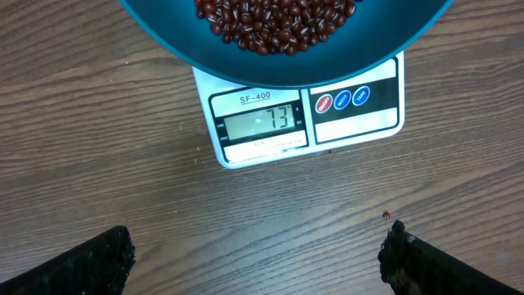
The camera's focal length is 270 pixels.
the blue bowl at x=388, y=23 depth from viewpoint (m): 0.14
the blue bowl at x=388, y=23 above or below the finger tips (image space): above
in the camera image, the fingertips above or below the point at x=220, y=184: below
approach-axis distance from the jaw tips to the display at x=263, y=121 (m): 0.12
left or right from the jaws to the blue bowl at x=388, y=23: right
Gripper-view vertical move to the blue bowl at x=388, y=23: up
